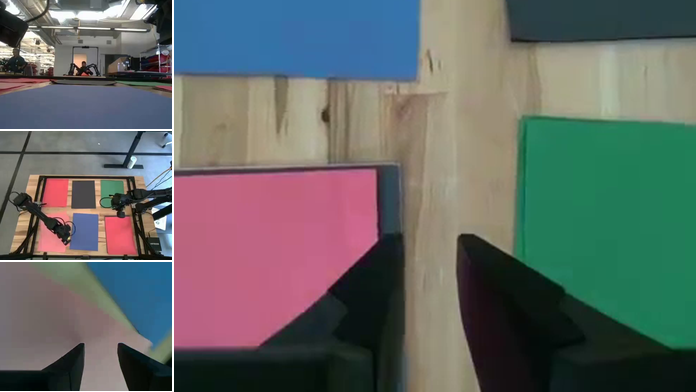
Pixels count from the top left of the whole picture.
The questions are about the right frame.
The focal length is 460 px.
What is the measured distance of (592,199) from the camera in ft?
0.916

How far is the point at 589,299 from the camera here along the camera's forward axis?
27.5 centimetres

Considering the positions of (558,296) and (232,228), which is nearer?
(558,296)

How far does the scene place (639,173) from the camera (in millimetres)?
281

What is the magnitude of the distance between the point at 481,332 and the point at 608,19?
0.848ft

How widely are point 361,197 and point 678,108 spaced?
19.9cm

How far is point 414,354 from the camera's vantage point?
0.272 meters

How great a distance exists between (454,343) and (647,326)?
112mm

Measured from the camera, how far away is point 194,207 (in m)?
0.266

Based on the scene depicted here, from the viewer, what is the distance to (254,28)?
0.276m

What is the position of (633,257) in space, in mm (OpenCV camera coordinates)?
(116, 35, 278)

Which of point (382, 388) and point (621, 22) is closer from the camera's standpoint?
point (382, 388)

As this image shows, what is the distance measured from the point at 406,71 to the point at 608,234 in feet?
0.510

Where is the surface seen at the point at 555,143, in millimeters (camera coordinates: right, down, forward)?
(72, -32, 280)

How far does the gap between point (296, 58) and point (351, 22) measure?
4.2 centimetres

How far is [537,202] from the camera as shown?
0.278m

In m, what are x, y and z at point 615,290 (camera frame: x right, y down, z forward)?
(0.104, 0.055, 0.276)

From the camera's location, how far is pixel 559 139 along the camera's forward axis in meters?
0.281

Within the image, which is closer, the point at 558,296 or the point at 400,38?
the point at 558,296

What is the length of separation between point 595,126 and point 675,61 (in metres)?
0.064

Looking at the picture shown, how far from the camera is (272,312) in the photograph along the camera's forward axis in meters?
0.264
